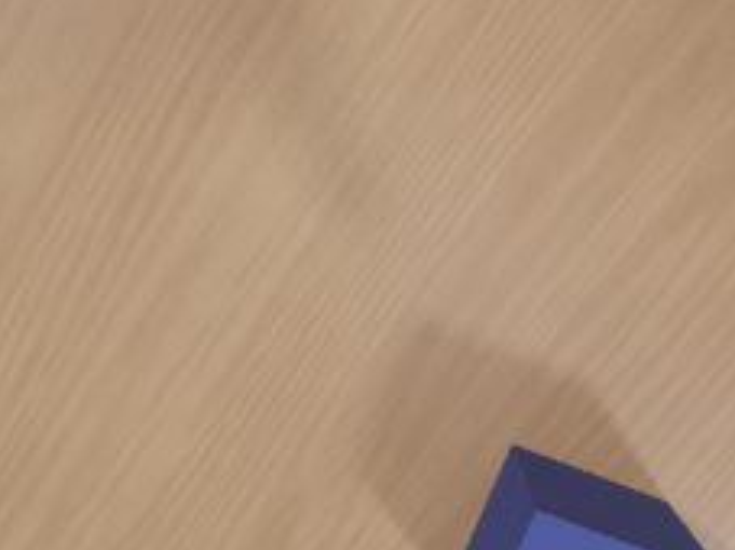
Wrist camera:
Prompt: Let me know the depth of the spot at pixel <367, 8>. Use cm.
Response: That's 21 centimeters.

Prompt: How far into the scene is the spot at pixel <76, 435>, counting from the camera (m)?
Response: 0.23 meters from the camera.

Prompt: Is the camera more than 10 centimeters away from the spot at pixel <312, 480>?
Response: Yes

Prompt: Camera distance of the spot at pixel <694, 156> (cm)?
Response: The depth is 21 centimeters.

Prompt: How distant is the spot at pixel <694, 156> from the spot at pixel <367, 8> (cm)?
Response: My estimate is 9 centimeters.

